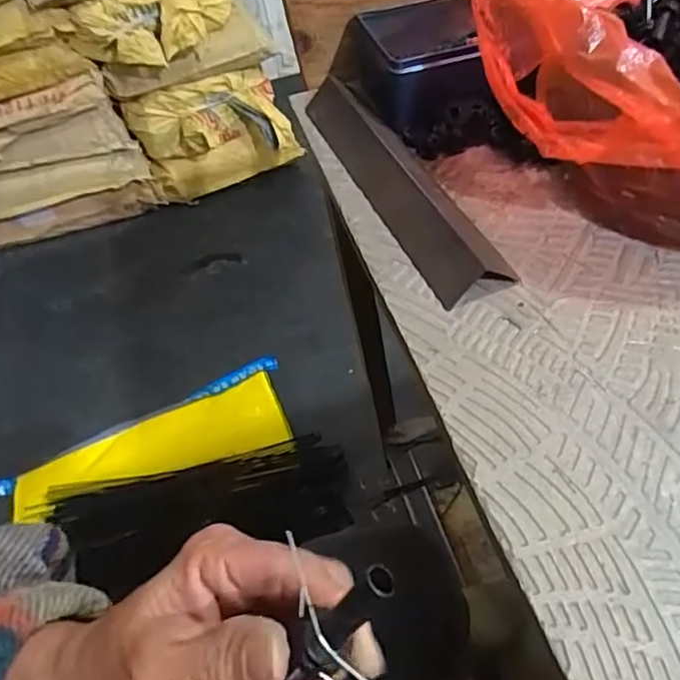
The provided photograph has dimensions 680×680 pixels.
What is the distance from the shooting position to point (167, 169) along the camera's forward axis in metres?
1.70

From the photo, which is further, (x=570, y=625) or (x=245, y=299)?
(x=245, y=299)

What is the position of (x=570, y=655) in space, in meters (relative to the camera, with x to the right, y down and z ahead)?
(0.091, 0.120, 0.232)

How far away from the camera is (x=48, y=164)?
62.06 inches

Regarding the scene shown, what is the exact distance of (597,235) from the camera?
0.35m

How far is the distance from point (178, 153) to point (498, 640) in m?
1.44

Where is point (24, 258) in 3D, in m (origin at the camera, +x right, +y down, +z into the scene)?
(-0.850, -0.239, 1.696)

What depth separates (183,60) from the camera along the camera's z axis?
147.2cm

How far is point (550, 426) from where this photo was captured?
28.4 cm

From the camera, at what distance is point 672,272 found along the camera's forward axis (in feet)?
1.08

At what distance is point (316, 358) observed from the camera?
1.30 m

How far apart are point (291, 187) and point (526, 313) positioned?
5.111 ft

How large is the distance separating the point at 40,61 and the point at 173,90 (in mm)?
302

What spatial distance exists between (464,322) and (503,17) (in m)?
0.19

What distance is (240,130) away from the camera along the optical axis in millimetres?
1640

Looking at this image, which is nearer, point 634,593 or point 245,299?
point 634,593

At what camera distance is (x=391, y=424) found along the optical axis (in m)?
1.04

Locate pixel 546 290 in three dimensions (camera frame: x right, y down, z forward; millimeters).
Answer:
(125, -31, 334)

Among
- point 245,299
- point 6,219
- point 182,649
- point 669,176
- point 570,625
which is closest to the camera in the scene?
point 182,649

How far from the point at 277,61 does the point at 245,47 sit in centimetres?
73.9

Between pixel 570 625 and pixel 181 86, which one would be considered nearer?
pixel 570 625

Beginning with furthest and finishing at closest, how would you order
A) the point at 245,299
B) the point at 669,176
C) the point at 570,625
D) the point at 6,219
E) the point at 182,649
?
the point at 6,219 > the point at 245,299 > the point at 669,176 > the point at 570,625 > the point at 182,649

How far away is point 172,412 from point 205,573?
3.553ft
